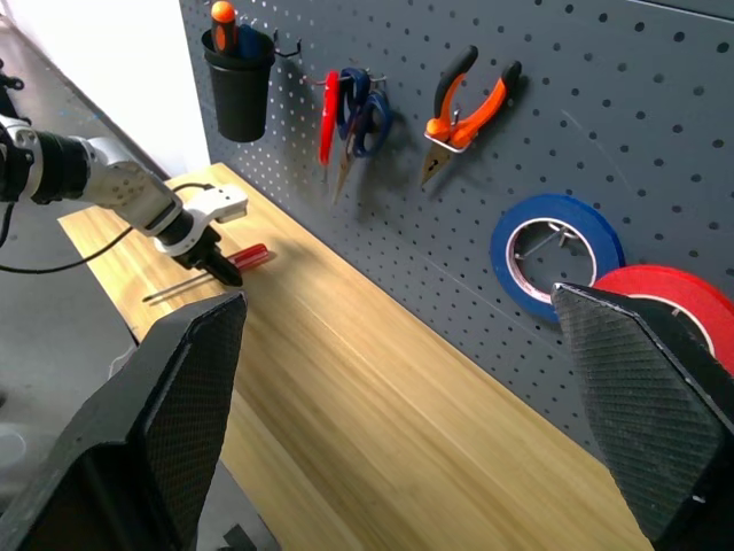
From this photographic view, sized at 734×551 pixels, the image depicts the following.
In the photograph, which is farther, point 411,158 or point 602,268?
point 411,158

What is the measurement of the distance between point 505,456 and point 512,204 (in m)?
0.263

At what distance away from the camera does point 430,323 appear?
58.9 cm

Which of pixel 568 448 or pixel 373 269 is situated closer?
pixel 568 448

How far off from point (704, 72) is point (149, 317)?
0.591 metres

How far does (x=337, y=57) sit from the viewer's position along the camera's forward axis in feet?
1.561

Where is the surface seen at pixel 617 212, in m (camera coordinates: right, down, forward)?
(0.191, -0.045, 0.335)

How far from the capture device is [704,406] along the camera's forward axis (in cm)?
6.1

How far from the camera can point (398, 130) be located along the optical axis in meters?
0.458

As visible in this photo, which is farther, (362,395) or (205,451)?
(362,395)

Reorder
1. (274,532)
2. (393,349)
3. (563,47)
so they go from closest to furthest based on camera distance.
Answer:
(563,47)
(274,532)
(393,349)

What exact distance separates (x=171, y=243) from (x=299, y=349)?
0.639 feet

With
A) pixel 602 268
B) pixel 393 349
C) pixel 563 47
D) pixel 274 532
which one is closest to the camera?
pixel 563 47

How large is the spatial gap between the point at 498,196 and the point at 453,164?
0.053m

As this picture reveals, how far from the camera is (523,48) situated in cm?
32.7

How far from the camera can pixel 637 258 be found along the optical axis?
1.112 feet

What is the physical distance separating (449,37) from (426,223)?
19.4 cm

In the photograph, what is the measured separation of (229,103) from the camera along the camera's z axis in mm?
535

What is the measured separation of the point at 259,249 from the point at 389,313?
21.2 centimetres

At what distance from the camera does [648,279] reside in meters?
0.327

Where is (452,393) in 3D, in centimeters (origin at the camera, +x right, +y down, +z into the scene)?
(10.5, 13.9, 52.1)

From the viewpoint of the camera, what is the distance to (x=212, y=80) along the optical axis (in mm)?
520

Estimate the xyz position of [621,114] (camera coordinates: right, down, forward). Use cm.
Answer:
(17.5, -10.7, 30.2)
